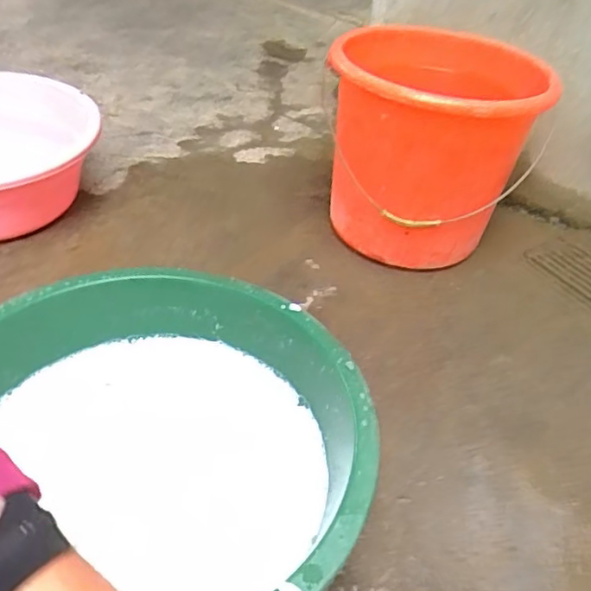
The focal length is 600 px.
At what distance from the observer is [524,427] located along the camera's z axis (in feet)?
2.471

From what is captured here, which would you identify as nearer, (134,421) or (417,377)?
(134,421)

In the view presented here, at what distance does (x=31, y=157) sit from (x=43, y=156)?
0.063 ft

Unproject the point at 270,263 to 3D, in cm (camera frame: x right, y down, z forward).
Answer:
(-4.0, -5.2, 96.3)

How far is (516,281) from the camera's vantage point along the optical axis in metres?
1.022

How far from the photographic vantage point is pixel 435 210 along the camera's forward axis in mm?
892

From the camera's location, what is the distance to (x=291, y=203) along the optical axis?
109.6 cm

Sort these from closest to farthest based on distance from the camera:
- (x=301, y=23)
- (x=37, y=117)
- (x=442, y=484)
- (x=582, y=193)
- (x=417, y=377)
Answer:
(x=442, y=484) < (x=417, y=377) < (x=37, y=117) < (x=582, y=193) < (x=301, y=23)

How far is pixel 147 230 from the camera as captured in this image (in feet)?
3.269

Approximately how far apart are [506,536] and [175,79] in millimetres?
1325

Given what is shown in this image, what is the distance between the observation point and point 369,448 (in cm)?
53.6

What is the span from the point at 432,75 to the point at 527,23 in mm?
205

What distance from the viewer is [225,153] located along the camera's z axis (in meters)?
1.249

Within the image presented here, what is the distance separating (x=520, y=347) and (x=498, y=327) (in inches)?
1.90

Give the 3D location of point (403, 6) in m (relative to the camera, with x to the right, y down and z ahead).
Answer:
(0.222, -0.595, 1.233)

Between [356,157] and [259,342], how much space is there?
35.5cm

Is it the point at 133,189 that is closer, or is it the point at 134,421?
the point at 134,421

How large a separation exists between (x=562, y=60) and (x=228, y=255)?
2.345 ft

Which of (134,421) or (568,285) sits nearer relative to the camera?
(134,421)

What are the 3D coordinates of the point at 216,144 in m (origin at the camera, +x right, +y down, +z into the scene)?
(-0.167, -0.319, 1.267)

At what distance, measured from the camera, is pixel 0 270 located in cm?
87.0

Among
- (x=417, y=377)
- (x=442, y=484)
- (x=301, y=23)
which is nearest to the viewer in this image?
(x=442, y=484)

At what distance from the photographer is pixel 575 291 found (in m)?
1.012
